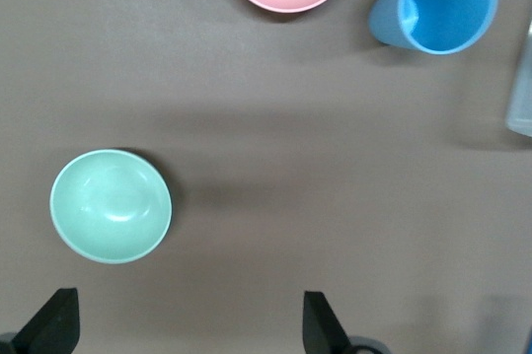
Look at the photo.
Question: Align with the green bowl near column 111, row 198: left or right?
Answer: Left.

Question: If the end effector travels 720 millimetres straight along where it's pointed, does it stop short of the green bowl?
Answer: No.

